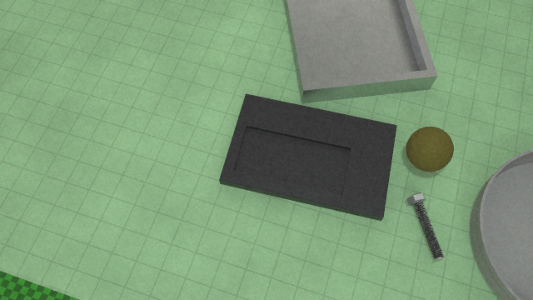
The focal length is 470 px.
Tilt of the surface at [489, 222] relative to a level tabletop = 0°
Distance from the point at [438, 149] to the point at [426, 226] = 6 cm
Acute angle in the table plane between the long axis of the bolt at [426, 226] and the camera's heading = 13°
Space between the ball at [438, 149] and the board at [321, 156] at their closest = 1 cm
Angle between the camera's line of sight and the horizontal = 65°
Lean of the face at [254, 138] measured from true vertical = 90°
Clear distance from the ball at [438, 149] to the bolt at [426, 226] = 2 cm
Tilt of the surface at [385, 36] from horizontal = 0°
